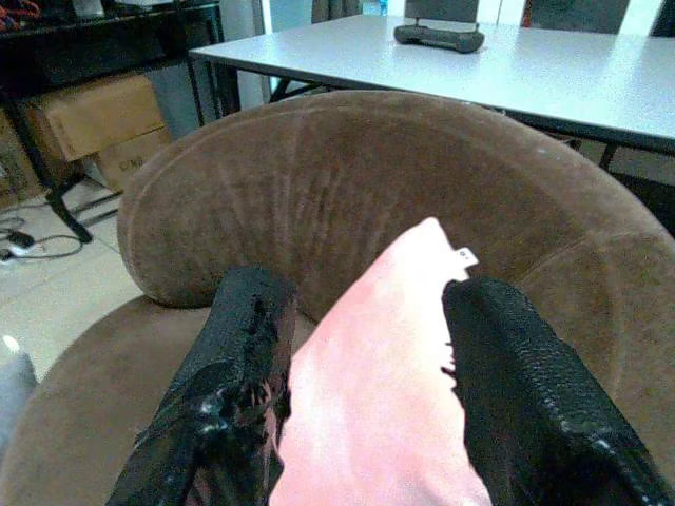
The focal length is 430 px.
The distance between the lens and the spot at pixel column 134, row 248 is 71.8 cm.
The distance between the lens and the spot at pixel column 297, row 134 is 68.2 cm.
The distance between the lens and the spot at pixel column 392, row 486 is 26.7 cm.
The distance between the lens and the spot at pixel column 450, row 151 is 53.7 cm.
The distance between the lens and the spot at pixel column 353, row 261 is 62.4 cm.
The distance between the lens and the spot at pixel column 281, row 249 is 72.2 cm.
